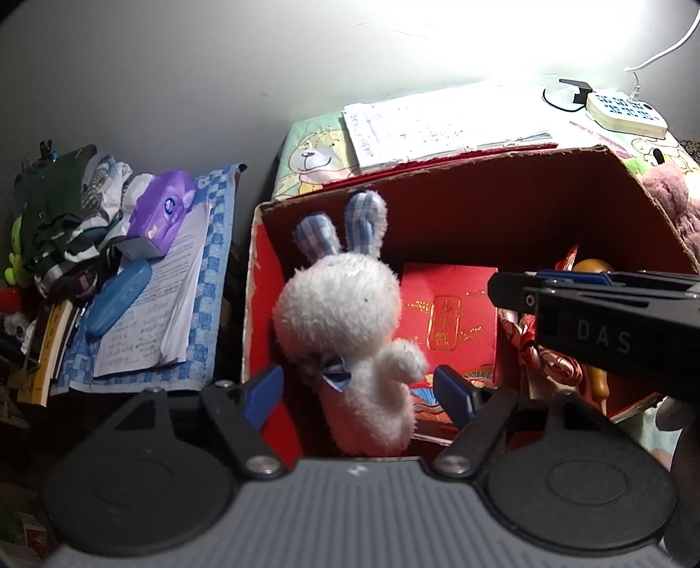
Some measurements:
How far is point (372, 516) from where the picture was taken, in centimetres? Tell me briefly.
The camera is separated from point (372, 516) by 4.6 cm.

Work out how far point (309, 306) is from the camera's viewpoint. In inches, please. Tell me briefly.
In camera coordinates, point (309, 306) has a depth of 6.7 in.

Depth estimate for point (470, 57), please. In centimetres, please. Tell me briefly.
Seen from the camera, point (470, 57) lies at a depth of 45.7 cm.

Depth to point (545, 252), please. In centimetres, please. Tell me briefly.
Point (545, 252) lies at roughly 27.9 cm from the camera.

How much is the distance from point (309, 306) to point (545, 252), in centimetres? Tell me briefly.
The estimated distance from point (545, 252) to point (309, 306) is 23.7 cm.

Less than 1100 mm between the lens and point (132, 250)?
Yes

